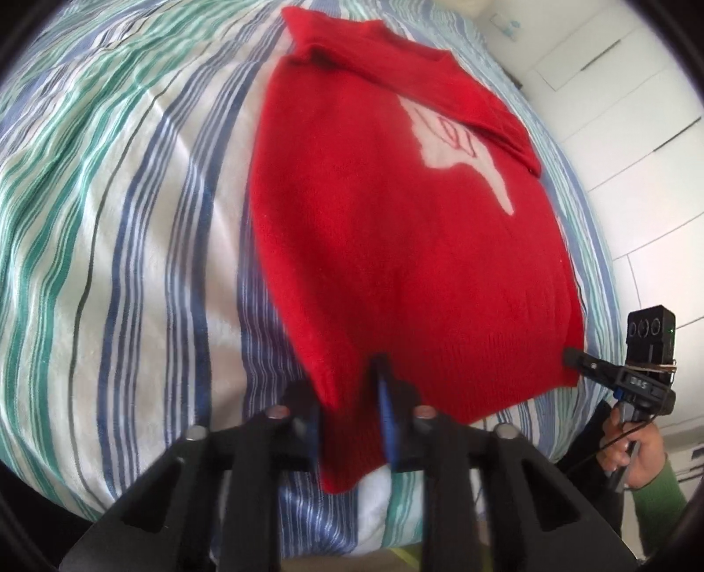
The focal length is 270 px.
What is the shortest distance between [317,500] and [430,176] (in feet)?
0.653

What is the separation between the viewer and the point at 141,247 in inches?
3.42

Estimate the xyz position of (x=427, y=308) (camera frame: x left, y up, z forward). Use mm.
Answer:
(-40, -9, 133)

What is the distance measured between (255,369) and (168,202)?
83mm

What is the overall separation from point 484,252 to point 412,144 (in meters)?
0.096

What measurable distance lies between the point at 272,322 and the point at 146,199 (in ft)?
0.269

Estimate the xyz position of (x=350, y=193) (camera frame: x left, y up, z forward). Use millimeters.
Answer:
(-1, 49, 132)

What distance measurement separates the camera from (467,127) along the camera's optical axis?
9.43 inches

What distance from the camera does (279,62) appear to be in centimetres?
15.8

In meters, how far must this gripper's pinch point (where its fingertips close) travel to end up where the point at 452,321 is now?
0.059

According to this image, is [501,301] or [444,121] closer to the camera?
[501,301]

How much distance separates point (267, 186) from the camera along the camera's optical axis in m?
0.116

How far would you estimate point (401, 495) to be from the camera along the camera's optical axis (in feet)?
0.330

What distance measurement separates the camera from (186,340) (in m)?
0.086

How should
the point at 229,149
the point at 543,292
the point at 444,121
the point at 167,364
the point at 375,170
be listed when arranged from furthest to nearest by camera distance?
the point at 444,121, the point at 543,292, the point at 375,170, the point at 229,149, the point at 167,364

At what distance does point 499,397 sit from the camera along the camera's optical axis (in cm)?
13.8

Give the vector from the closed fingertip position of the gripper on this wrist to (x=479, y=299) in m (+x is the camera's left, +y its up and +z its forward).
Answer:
(-0.079, 0.030, 0.018)

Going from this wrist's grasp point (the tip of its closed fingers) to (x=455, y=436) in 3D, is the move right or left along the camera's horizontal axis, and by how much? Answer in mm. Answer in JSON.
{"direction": "right", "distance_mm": 31}

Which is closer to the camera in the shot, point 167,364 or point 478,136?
point 167,364

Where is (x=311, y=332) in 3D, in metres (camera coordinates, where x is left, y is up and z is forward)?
(0.014, -0.015, 0.099)

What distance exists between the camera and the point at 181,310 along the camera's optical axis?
3.46 inches

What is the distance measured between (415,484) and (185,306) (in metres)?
0.130

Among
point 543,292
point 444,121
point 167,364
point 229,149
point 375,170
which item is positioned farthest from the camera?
point 444,121

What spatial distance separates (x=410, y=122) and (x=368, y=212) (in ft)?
0.405

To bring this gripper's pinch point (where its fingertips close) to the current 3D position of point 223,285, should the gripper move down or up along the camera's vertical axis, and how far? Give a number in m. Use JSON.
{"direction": "up", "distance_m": 0.037}

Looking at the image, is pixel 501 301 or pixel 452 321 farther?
pixel 501 301

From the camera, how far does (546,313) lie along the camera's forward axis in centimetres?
18.4
